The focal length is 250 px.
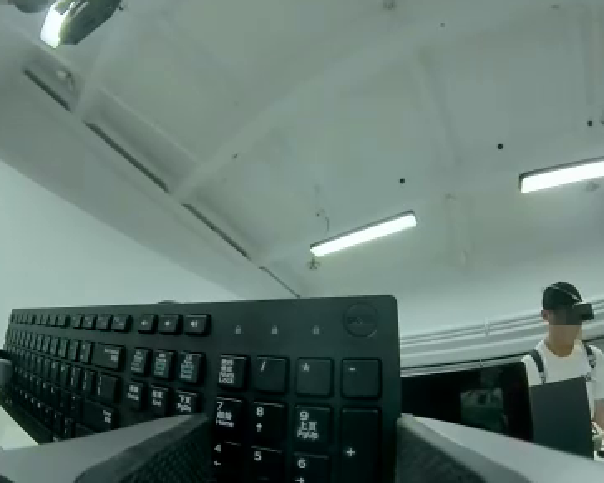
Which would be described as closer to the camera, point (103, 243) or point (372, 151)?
point (103, 243)

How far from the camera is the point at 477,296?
2.728 meters

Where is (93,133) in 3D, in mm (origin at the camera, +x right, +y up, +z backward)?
(-2269, 1306, -2295)

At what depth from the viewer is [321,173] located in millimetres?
2816

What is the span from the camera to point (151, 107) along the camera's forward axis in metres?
2.284

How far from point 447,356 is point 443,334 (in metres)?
0.316

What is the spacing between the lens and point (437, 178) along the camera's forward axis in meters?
2.589

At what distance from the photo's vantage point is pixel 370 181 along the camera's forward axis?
2803 millimetres

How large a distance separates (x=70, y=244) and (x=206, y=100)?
1.797 meters

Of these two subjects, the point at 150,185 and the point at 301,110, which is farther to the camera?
the point at 150,185

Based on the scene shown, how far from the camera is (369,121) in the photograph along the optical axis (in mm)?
2318

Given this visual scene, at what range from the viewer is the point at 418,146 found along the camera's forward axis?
95.00 inches

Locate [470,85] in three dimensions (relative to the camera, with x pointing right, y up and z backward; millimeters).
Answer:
(1439, 1426, -1863)

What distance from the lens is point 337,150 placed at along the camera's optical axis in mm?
2588

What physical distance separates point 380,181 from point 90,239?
117.57 inches

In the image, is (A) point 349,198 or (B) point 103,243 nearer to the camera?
(B) point 103,243

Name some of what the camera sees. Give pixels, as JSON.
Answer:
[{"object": "keyboard", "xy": [214, 372]}]

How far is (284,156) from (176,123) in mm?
1187
